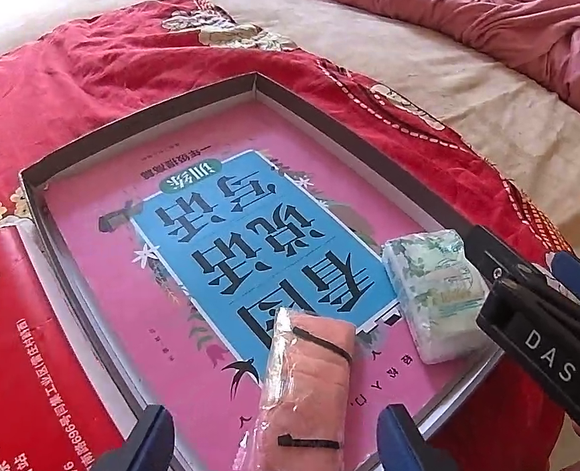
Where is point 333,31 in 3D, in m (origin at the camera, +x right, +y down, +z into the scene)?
(0.063, -0.300, 0.544)

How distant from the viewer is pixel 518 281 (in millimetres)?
139

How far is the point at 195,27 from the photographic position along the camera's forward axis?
0.520 metres

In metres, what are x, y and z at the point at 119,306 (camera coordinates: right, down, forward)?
(-0.102, 0.040, 0.229)

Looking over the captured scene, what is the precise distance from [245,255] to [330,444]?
131 millimetres

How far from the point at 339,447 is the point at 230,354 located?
0.262 ft

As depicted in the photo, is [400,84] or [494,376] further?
[400,84]

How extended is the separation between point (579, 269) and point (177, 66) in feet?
1.321

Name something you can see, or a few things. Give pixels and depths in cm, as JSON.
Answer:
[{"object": "shallow dark-rimmed tray", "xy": [148, 123], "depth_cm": 32.2}, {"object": "green-white tissue pack", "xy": [437, 294], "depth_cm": 22.1}, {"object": "red carton", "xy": [28, 373], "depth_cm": 12.0}]

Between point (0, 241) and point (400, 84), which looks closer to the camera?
point (0, 241)

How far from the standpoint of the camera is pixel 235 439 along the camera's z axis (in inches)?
7.28

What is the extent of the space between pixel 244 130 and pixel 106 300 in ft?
0.612

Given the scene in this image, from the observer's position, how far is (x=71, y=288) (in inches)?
8.66

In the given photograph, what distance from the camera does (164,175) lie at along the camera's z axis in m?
0.303

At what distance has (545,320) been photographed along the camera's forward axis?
11.4 cm

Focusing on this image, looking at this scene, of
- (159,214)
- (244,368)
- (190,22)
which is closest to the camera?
(244,368)

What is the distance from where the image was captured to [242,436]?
186 mm

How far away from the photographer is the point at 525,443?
0.672 feet
